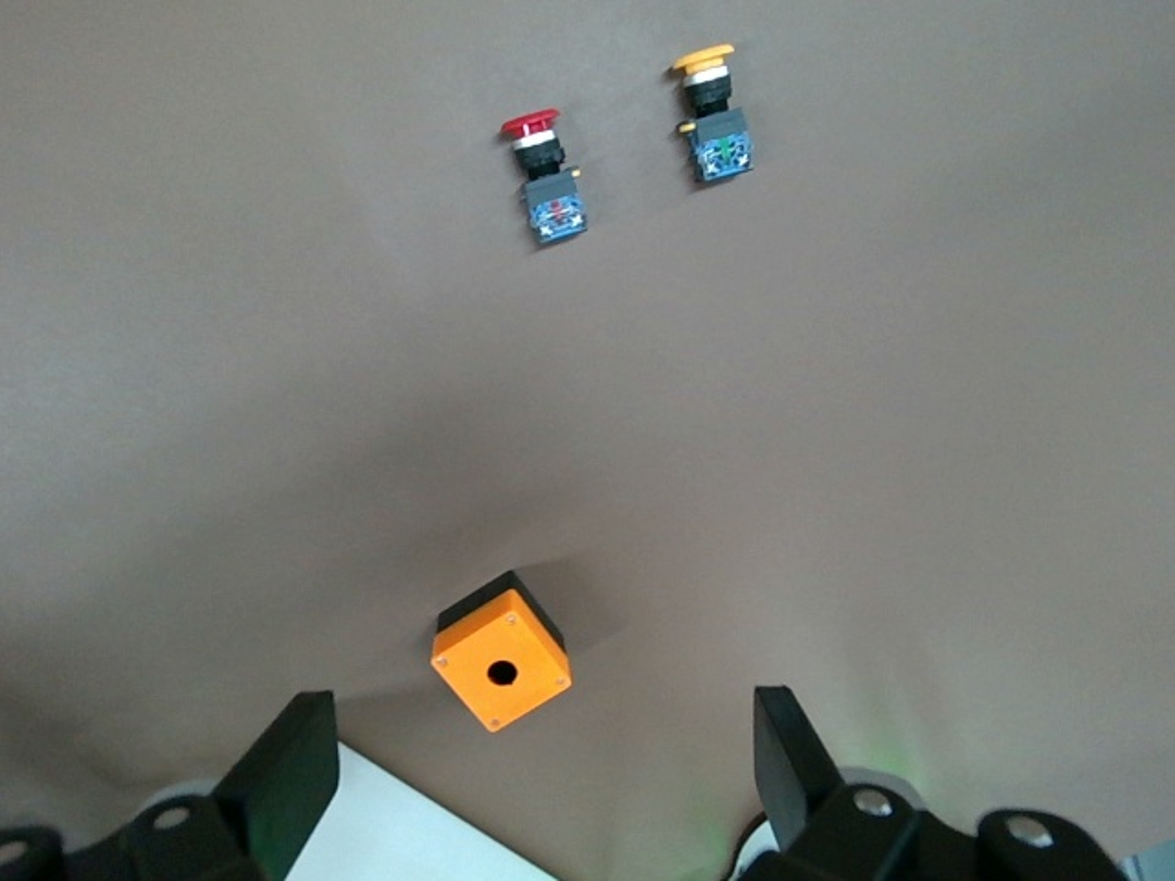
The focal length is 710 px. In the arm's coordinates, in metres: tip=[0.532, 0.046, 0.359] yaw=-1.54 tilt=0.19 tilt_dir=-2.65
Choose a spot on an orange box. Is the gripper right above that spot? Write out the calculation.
Orange box: pixel (500, 652)
Going straight down, the gripper lands at: (527, 384)
Error right in the picture ≈ -0.028 m
Error up in the picture ≈ -0.180 m
Picture right, in the arm's axes = (cos(yaw), sin(yaw)) = (cos(-1.54), sin(-1.54)) = (0.031, -1.000)
Picture up, in the arm's axes = (-sin(yaw), cos(yaw)) = (1.000, 0.031)
Move = error right × picture right + error up × picture up = -0.028 × (0.031, -1.000) + (-0.180) × (1.000, 0.031) = (-0.181, 0.022) m
New position = tip + move = (0.532, 0.046) + (-0.181, 0.022) = (0.351, 0.068) m
Length of the move = √((-0.181)² + 0.022²) = 0.182 m
Lined up (within 0.02 m)? 0.182 ≥ 0.02, so no
